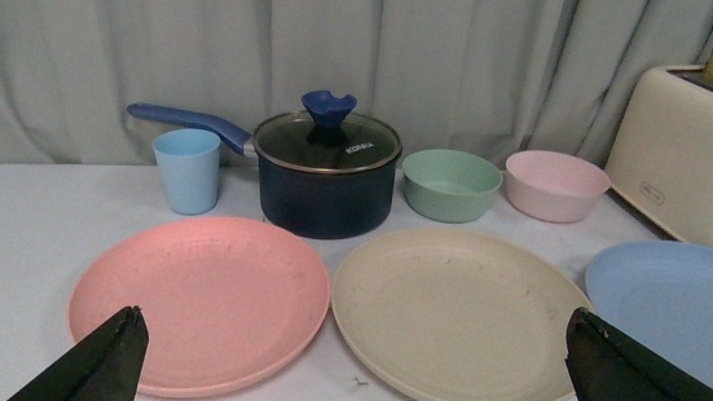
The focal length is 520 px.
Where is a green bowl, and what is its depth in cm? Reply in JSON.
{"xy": [438, 175], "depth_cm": 68.1}
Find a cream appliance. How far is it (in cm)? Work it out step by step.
Pixel: (659, 168)
Edges: (659, 67), (659, 225)
Size in pixels = 225 - 67 = 158 px
Actual size ≈ 18.6 cm
Distance = focal length · actual size / size in pixels = 520 · 18.6 / 158 = 61.2 cm
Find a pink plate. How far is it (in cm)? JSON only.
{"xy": [230, 291], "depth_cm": 49.3}
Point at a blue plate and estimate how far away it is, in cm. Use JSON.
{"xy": [651, 289], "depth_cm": 51.0}
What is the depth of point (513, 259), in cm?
51.3
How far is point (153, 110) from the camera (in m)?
0.636
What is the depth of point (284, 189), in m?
0.559
